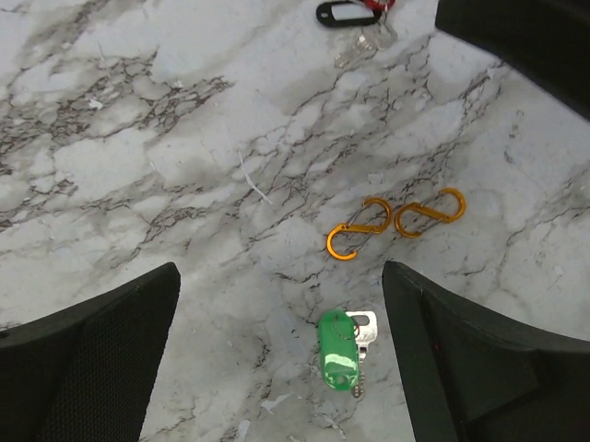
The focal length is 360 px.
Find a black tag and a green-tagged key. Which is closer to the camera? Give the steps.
Black tag: pixel (333, 14), depth ≈ 25.9 cm
Green-tagged key: pixel (338, 352), depth ≈ 22.1 cm
Comparison: 22.1 < 25.9
Closer to the camera: green-tagged key
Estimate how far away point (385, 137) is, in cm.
24.9
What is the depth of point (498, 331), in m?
0.08
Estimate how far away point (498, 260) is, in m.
0.24
